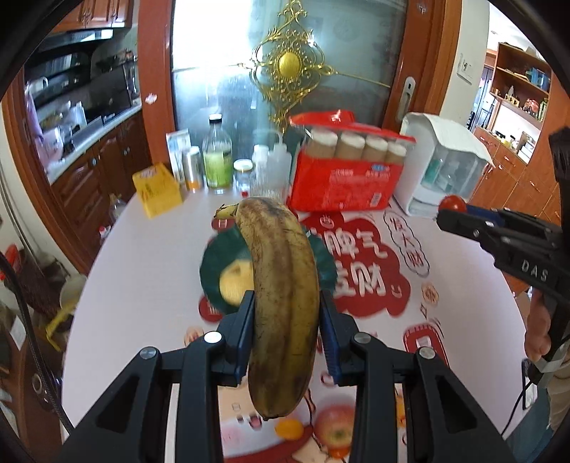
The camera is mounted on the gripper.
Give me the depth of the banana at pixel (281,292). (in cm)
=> Approximately 10.1 cm
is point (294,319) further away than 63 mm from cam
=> Yes
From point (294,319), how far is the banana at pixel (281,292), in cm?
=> Approximately 1.4 cm
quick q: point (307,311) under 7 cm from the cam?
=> No
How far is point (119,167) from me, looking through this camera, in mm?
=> Approximately 1274 mm
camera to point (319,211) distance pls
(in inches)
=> Approximately 21.1 in
